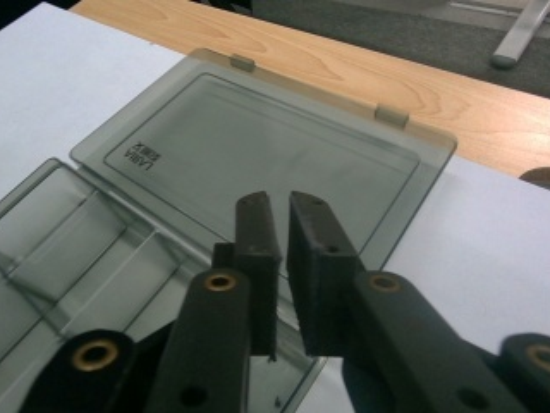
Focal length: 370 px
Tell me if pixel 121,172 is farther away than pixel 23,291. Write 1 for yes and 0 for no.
1
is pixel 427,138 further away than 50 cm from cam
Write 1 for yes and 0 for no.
0
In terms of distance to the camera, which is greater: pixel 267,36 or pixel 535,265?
Pixel 267,36.
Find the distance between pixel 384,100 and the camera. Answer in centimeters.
30.5 cm.
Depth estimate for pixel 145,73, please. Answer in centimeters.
32.8 cm.
